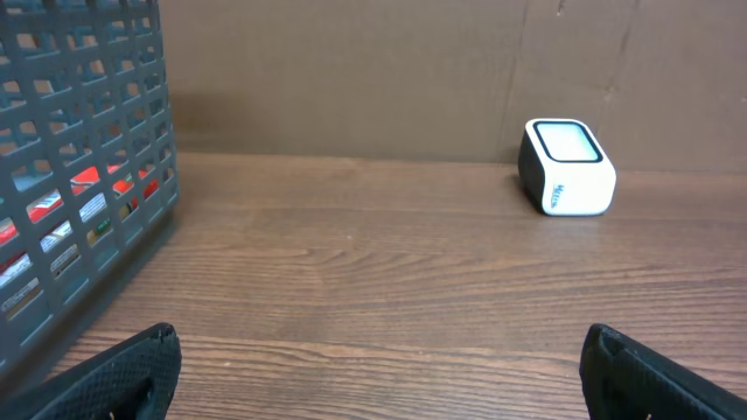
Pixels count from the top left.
If we only count the gripper's forward direction, how far is the grey basket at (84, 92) from the fingertips? About 7.7 in, forward only.
Left of the end effector or right of it, where's the grey basket? My answer: left.
